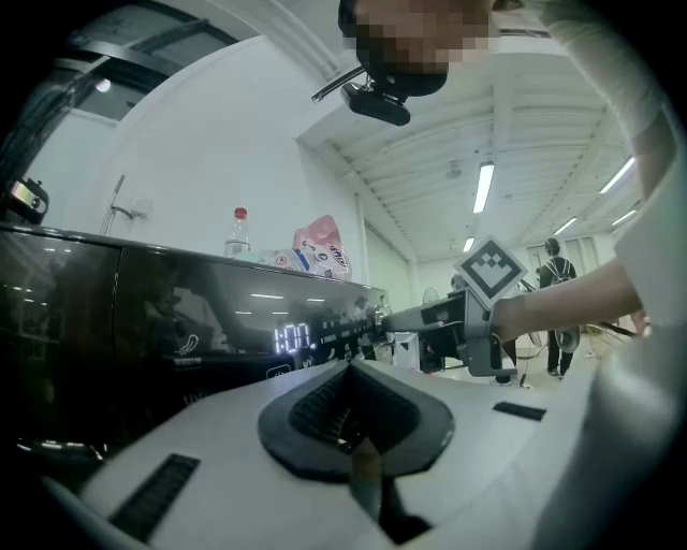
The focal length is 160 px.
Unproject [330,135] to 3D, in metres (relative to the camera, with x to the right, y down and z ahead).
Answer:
(-0.143, -1.355, 1.255)

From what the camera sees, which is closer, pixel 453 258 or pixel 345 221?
pixel 345 221

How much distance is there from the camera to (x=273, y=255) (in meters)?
0.269

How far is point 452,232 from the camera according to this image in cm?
397.5

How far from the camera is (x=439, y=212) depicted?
3.072 meters

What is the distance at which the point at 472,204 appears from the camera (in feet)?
8.737

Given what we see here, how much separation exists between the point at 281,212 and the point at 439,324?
1.159 metres

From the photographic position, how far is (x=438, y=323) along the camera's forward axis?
0.172m

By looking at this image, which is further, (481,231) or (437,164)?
(481,231)

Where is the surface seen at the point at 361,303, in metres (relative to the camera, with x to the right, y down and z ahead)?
(0.021, 0.034, 0.202)

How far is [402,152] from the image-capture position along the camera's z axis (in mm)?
1696

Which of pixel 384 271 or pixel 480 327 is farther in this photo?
pixel 384 271

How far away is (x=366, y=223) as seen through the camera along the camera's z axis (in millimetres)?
2851

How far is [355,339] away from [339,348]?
0.032 meters

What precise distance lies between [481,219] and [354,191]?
3383 mm

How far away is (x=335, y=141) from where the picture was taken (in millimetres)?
1566

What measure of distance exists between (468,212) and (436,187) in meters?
1.363

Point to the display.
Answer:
[292,338]
